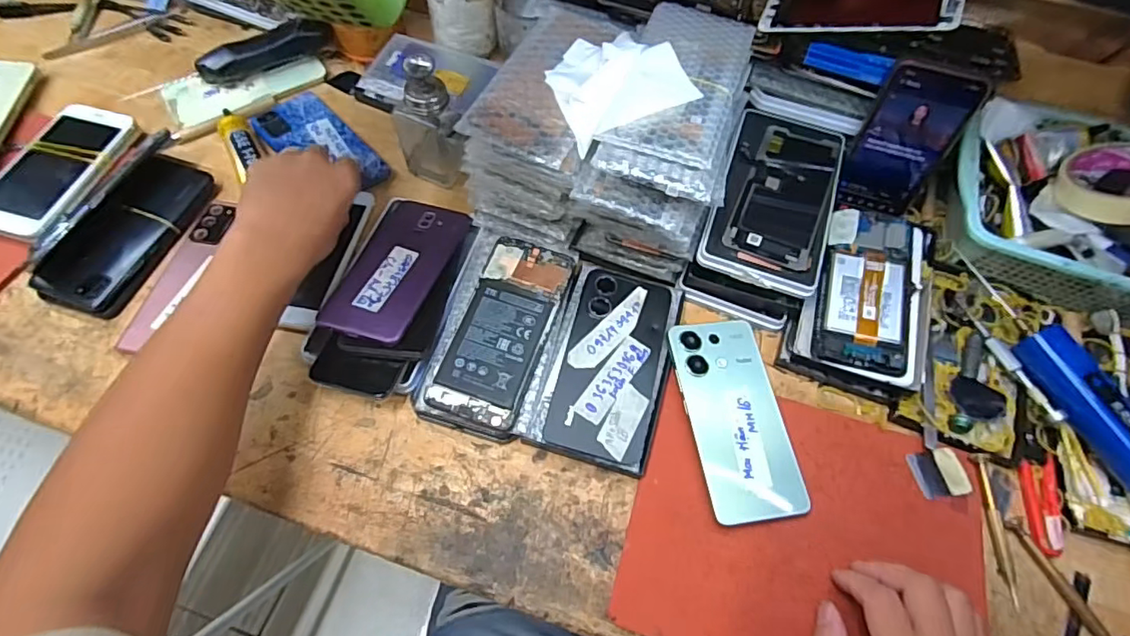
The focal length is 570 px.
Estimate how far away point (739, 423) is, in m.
0.442
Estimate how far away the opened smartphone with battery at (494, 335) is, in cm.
46.3
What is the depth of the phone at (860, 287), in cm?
48.8
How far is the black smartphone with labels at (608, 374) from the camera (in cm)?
45.5
